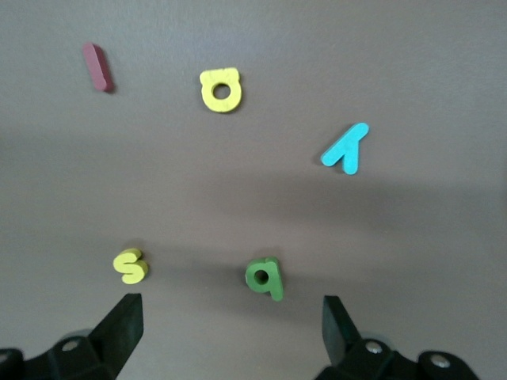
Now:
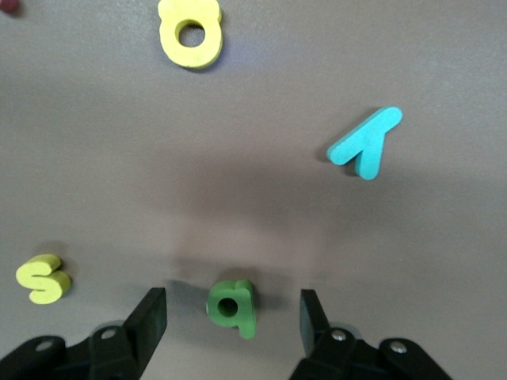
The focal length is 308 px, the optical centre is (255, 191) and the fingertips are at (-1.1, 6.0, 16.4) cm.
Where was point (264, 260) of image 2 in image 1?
[284, 241]
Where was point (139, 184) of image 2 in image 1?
[192, 194]
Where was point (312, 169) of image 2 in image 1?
[311, 170]
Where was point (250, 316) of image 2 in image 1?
[278, 283]
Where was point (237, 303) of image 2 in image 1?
[268, 273]
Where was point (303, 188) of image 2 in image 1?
[306, 185]
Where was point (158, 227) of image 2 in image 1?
[208, 223]
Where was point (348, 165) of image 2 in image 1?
[336, 165]
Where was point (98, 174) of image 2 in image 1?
[164, 189]
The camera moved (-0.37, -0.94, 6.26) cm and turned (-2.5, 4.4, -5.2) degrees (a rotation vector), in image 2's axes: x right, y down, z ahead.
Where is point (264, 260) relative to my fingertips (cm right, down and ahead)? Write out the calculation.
Same point in image 1: (284, 241)
Lens distortion: small
With the camera's turn undone = (284, 241) rotated by (2.5, -4.4, 5.2) degrees = (256, 228)
Parallax in y = 228 - 260 = -32 px
Pixels from centre = 228 - 191 = 37 px
Depth = (focal length * move down - pixels from centre * move ahead) / parallax = (308 * (-0.94) - 37 * 6.26) / (-32) = (-289.52 - 231.62) / (-32) = -521.14 / (-32) = 16.3 cm
Right of the camera = (x - centre x) * depth / focal length = (264 - 255) * 16.3 / 308 = 0.5 cm
Down from the camera = (y - centre y) * depth / focal length = (260 - 191) * 16.3 / 308 = 3.7 cm
From the fingertips = (right, down, depth) - fingertips = (0.5, 3.7, 16.3) - (-1.1, 6.0, 16.4) = (1.6, -2.3, -0.1) cm
Between the fingers? no
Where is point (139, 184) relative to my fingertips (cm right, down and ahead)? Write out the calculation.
Same point in image 1: (192, 194)
Lens distortion: small
With the camera's turn undone = (192, 194) rotated by (2.5, -4.4, 5.2) degrees = (167, 174)
Parallax in x = 167 - 139 = 28 px
Pixels from centre = 167 - 255 = -88 px
Depth = (focal length * move right - pixels from centre * move ahead) / parallax = (308 * (-0.37) - (-88) * 6.26) / 28 = (-113.96 - (-550.88)) / 28 = 436.92 / 28 = 15.6 cm
Right of the camera = (x - centre x) * depth / focal length = (139 - 255) * 15.6 / 308 = -5.9 cm
Down from the camera = (y - centre y) * depth / focal length = (184 - 191) * 15.6 / 308 = -0.4 cm
From the fingertips = (right, down, depth) - fingertips = (-5.9, -0.4, 15.6) - (-1.1, 6.0, 16.4) = (-4.8, -6.4, -0.8) cm
Between the fingers? no
